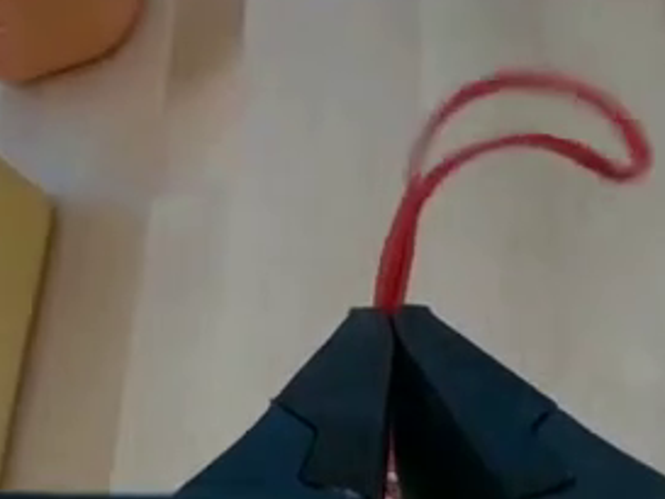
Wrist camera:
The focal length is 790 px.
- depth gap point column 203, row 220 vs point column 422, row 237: 5.8 centimeters
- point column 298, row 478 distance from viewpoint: 6.2 centimeters
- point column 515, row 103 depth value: 29.6 centimeters
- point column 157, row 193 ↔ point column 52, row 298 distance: 7.5 centimeters
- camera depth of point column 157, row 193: 37.4 centimeters
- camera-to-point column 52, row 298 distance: 38.5 centimeters
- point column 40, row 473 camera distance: 34.8 centimeters
